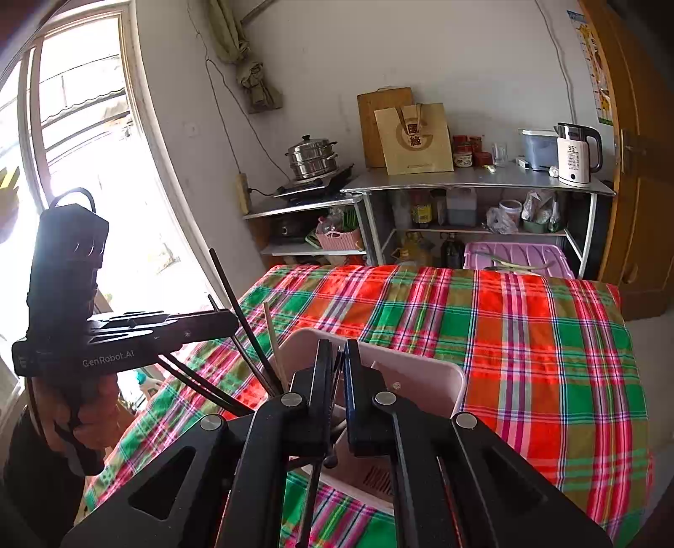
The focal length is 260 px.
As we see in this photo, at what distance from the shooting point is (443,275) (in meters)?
0.448

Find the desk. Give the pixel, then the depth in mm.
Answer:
[547, 337], 268 mm

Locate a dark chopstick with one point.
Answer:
(314, 485)

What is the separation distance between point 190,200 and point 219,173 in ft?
0.735

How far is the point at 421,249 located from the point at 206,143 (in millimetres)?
1340

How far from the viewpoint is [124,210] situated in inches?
87.32

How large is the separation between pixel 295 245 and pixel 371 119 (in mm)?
834

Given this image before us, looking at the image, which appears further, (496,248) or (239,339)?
(496,248)

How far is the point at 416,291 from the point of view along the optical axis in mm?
432

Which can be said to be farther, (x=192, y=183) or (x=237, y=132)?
(x=237, y=132)

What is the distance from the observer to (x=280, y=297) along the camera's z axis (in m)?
0.533

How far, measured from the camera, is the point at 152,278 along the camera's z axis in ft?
10.057

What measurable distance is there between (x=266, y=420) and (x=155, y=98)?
1.478 m

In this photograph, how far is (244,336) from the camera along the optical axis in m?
0.460

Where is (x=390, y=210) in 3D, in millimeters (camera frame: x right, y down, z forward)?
(299, -395, 1349)

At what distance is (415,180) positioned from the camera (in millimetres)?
970

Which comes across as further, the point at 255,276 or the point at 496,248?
the point at 255,276

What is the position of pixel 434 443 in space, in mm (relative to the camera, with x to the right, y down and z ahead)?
(30, 48, 63)

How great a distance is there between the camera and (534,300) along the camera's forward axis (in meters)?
0.327
